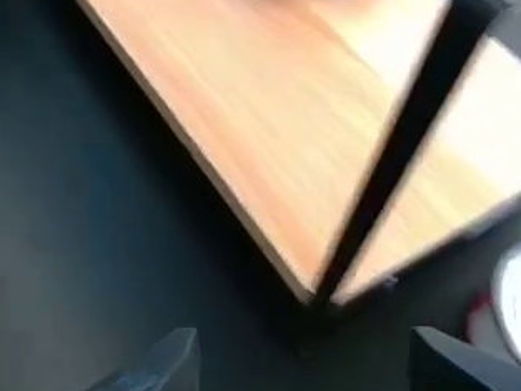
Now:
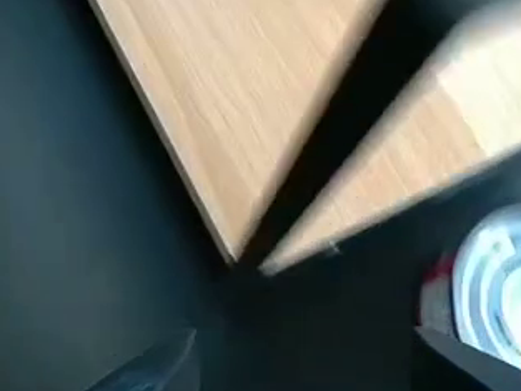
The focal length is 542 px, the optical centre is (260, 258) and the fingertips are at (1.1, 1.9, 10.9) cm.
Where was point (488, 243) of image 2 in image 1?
[520, 270]
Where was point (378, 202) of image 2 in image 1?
[422, 238]
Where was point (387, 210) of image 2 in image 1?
[430, 245]
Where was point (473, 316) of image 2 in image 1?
[520, 333]
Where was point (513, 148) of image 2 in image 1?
out of view
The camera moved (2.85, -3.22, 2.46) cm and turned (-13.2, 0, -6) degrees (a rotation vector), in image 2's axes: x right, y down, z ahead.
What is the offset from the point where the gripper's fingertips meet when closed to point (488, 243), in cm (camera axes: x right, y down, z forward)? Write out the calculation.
Same point in image 1: (520, 270)
Lens distortion: small
With the camera's turn undone = (520, 270) rotated by (13.2, 0, 6) degrees = (528, 172)
Shift in y = 172 - 243 = -71 px
Pixels from centre = 172 - 258 = -86 px
Depth = (focal length × move down - pixels from centre × move ahead) / shift = (542 × (-3.22) - (-86) × 2.46) / (-71) = (-1745.24 - (-211.56)) / (-71) = -1533.68 / (-71) = 21.6 cm
Right of the camera = (x - centre x) × depth / focal length = (488 - 260) × 21.6 / 542 = 9.1 cm
Down from the camera = (y - centre y) × depth / focal length = (243 - 258) × 21.6 / 542 = -0.6 cm
Offset = (right, down, depth) - fingertips = (9.1, -0.6, 21.6) - (1.1, 1.9, 10.9) = (8.0, -2.5, 10.7) cm
If I closed now, would that point be between the fingertips? no
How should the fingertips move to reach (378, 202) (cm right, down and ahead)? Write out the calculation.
Same point in image 1: (422, 238)
Lens distortion: small
With the camera's turn undone = (422, 238) rotated by (13.2, 0, 6) degrees = (435, 128)
Shift in y = 128 - 202 = -74 px
Pixels from centre = 128 - 258 = -130 px
Depth = (focal length × move down - pixels from centre × move ahead) / shift = (542 × (-3.22) - (-130) × 2.46) / (-74) = (-1745.24 - (-319.8)) / (-74) = -1425.44 / (-74) = 19.3 cm
Right of the camera = (x - centre x) × depth / focal length = (378 - 260) × 19.3 / 542 = 4.2 cm
Down from the camera = (y - centre y) × depth / focal length = (202 - 258) × 19.3 / 542 = -2.0 cm
Offset = (right, down, depth) - fingertips = (4.2, -2.0, 19.3) - (1.1, 1.9, 10.9) = (3.1, -3.9, 8.4) cm
If I closed now, would that point be between the fingertips? no
